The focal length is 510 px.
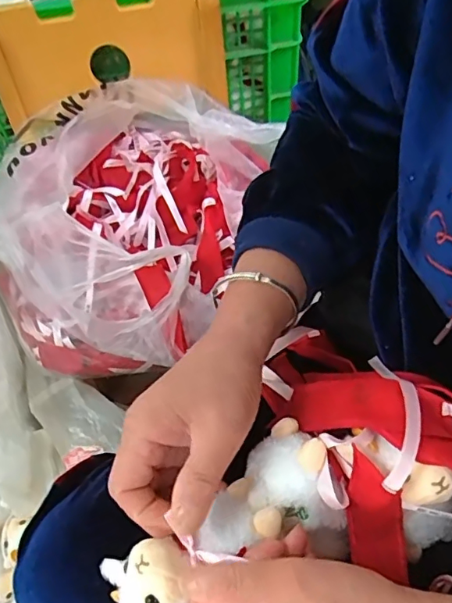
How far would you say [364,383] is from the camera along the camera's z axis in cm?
31.1

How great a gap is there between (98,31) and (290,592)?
639 mm

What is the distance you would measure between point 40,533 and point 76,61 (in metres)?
0.56

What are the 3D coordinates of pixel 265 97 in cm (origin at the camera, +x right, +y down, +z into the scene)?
(6.1, -30.1, 79.2)

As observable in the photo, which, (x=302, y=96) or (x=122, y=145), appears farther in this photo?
(x=122, y=145)

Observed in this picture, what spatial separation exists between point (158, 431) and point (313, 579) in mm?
114

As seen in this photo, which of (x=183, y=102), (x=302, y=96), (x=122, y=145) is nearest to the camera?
(x=302, y=96)

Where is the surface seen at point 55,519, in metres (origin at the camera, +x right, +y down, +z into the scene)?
(-0.115, 0.149, 0.334)

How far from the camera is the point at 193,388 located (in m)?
0.29

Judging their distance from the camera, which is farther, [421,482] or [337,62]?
[337,62]

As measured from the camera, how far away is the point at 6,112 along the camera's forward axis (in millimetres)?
709

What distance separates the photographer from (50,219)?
58.7cm

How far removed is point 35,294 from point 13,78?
26.4 cm

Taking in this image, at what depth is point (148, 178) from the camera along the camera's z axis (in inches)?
27.12

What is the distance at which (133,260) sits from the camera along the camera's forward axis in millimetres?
576

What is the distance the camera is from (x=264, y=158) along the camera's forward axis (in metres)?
0.65

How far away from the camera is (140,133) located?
722mm

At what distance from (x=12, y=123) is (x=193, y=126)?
281mm

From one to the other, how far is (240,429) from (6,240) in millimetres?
459

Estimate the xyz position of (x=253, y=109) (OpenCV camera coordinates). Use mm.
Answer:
(43, -288, 806)

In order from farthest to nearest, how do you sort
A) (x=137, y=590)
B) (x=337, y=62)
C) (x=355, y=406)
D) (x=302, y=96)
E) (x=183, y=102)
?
(x=183, y=102) > (x=302, y=96) > (x=337, y=62) > (x=355, y=406) > (x=137, y=590)

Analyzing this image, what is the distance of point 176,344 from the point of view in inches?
23.92
